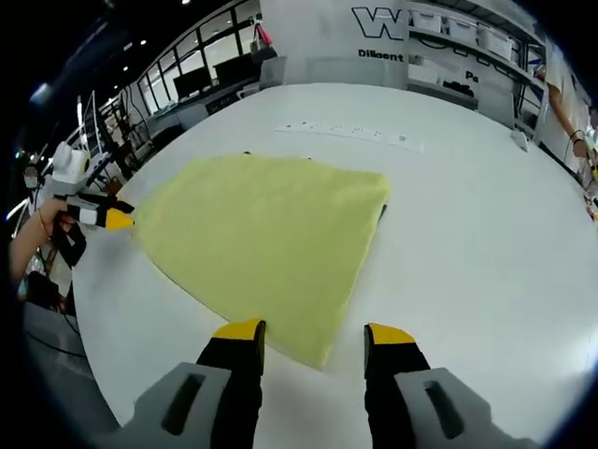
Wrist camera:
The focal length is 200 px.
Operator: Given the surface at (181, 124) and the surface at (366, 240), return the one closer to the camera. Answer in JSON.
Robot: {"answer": "surface at (366, 240)"}
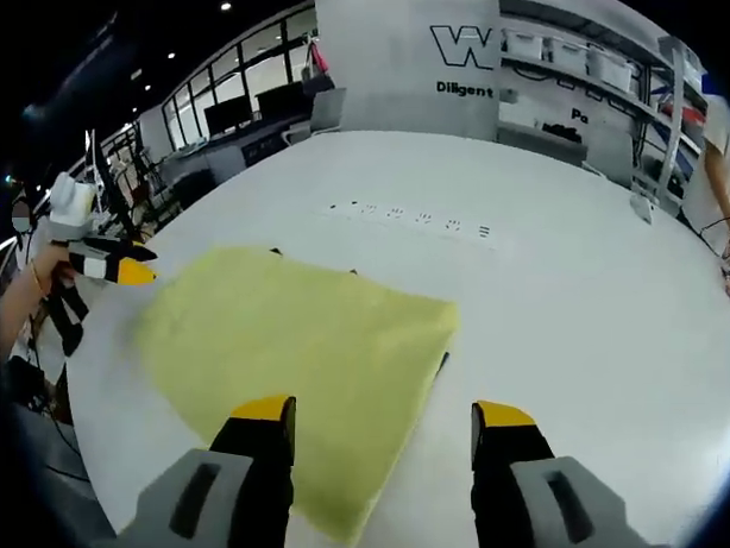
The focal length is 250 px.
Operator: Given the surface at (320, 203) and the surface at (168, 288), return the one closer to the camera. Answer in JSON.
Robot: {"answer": "surface at (168, 288)"}
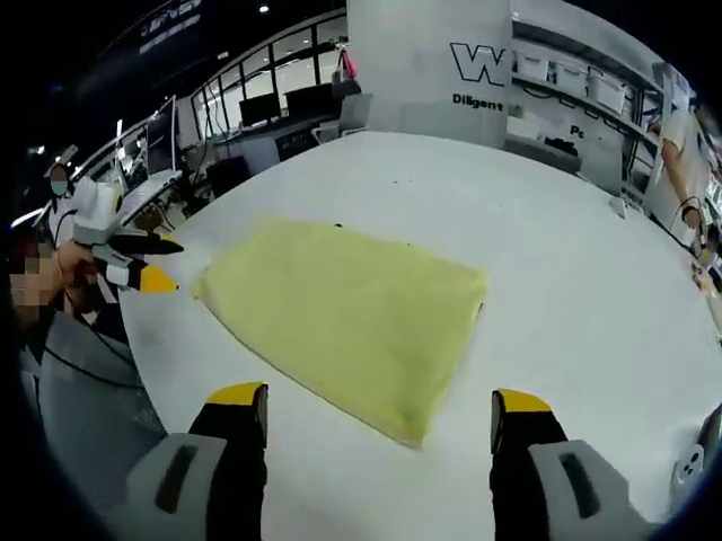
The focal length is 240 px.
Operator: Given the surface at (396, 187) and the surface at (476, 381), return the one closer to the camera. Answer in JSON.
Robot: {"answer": "surface at (476, 381)"}
